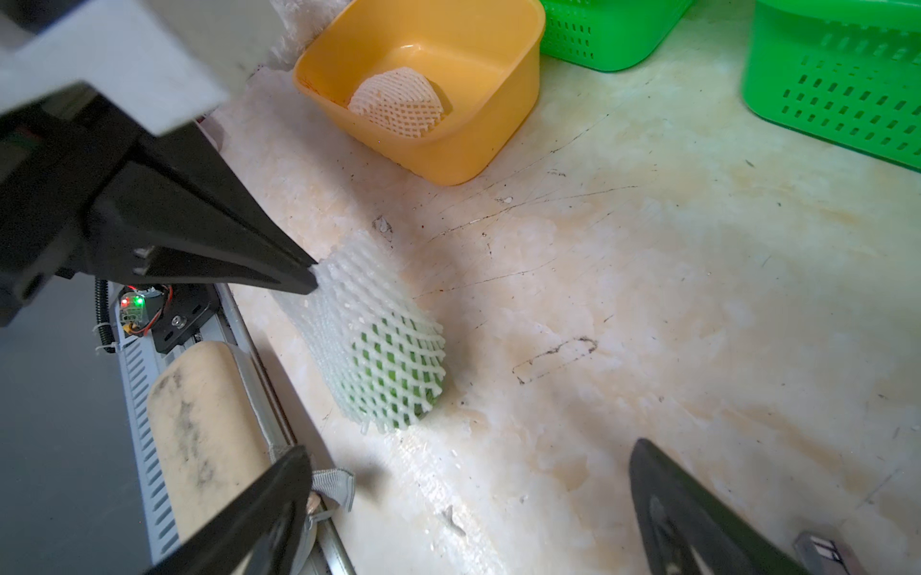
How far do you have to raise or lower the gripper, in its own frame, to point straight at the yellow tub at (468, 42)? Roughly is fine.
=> 15 centimeters up
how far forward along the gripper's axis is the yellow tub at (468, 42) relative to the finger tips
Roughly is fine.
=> 35 centimeters
